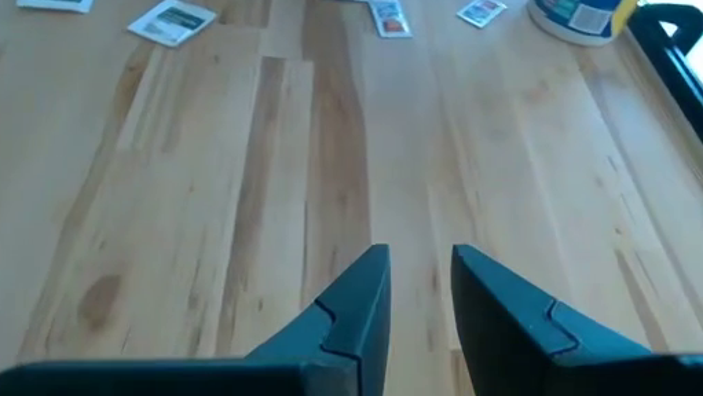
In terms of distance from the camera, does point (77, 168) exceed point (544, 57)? no
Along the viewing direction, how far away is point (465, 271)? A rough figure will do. 9cm
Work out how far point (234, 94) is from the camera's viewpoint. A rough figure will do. 36cm
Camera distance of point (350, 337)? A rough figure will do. 6cm
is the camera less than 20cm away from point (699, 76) no
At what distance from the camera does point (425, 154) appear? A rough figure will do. 34cm
